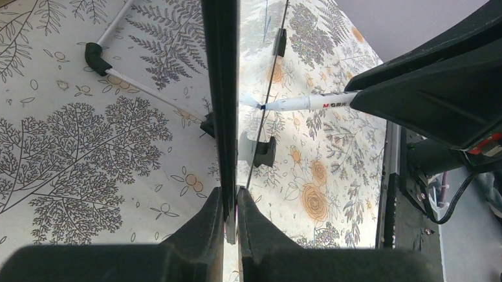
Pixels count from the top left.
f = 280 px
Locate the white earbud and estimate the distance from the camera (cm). Not in this picture
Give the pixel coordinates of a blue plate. Not in frame
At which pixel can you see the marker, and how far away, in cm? column 310, row 101, 18.3 cm
